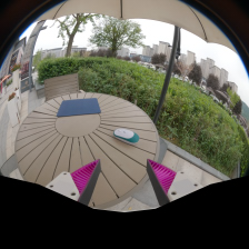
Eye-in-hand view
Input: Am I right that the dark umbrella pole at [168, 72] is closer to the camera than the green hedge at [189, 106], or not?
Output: yep
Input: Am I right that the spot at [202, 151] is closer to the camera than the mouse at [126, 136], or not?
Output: nope
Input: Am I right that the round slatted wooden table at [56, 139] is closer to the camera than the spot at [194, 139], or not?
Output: yep
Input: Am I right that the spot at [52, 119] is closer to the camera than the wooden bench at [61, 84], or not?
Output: yep
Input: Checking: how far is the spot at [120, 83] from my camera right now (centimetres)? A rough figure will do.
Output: 202 centimetres
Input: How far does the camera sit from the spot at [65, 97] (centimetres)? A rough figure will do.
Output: 63 centimetres
